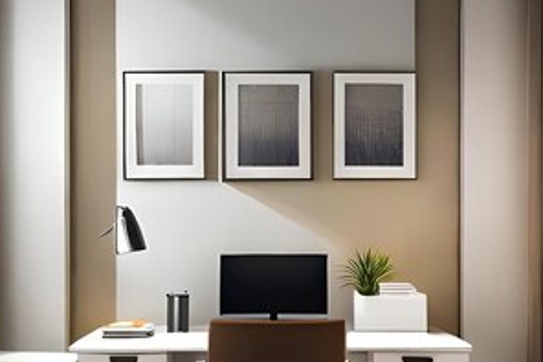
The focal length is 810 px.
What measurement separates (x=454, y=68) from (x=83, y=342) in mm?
2249

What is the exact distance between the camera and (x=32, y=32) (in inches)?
161

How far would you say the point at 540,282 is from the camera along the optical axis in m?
3.89

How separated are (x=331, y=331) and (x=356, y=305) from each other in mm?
1136

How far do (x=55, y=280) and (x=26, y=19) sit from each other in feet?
4.22

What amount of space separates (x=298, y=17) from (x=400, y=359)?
1774 mm

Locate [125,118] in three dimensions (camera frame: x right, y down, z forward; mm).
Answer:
(-723, -305, 4095)

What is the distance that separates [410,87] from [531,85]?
0.59 m

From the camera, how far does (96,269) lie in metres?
4.08

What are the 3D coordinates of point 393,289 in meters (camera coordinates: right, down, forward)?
(0.58, 0.51, 3.79)

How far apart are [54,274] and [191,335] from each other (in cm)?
78

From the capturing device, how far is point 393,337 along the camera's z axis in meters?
3.63

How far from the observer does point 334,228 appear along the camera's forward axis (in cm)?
406

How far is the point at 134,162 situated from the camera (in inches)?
161

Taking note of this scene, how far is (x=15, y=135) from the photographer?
4.06 m

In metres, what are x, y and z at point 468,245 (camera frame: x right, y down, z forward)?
(0.98, 0.32, 4.00)

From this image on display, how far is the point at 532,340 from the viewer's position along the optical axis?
12.8 feet

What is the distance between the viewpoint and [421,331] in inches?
147
